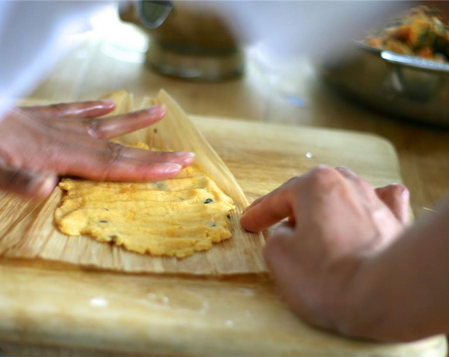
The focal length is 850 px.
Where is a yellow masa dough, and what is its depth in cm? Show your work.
Pixel: (149, 213)
Edges: (56, 209), (230, 216)
Apparent size = √((230 − 56)² + (216 − 209)²) = 174 px
Real size ≈ 12.0 cm
Distance from the camera = focal length × real size ÷ apparent size = 850 × 12.0 ÷ 174 = 58.6 cm
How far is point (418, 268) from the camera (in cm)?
47.1
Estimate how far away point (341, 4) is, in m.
0.766
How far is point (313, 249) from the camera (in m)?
0.499
